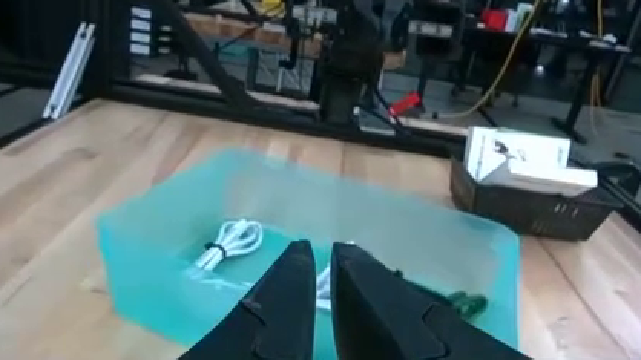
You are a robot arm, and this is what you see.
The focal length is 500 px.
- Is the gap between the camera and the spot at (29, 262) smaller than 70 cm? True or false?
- true
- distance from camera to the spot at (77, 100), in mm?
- 703 mm, roughly.
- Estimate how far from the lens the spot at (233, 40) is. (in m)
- I'd say 1.661 m.
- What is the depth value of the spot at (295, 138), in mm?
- Approximately 706 mm.
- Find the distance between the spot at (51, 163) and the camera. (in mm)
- The depth is 509 mm.
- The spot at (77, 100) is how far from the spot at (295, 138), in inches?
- Roughly 12.7 in.
